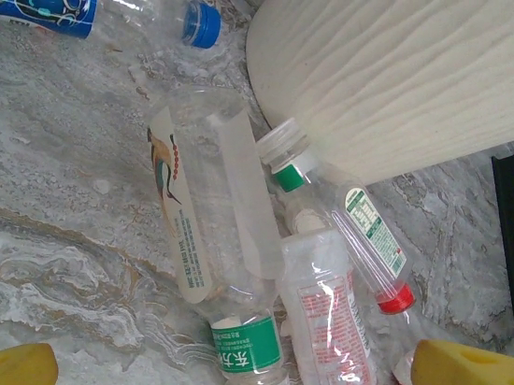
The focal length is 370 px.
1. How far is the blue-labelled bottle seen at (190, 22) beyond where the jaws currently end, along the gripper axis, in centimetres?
24.2 centimetres
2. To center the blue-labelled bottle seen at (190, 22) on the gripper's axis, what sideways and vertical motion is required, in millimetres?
Left 32 millimetres and up 91 millimetres
